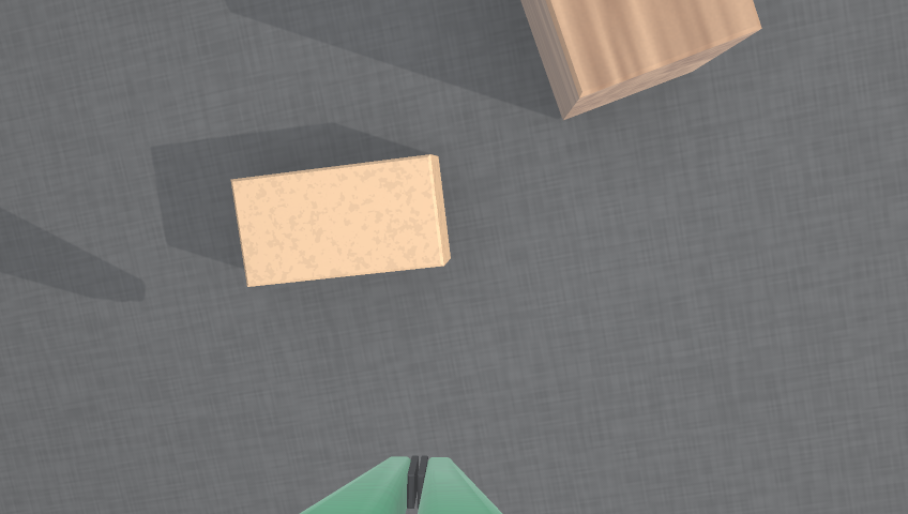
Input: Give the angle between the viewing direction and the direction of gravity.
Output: 9 degrees
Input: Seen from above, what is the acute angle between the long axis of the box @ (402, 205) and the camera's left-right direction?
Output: 7 degrees
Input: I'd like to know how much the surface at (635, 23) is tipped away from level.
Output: 0 degrees
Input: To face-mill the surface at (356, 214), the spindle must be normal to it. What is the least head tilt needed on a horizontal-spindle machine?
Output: 90 degrees
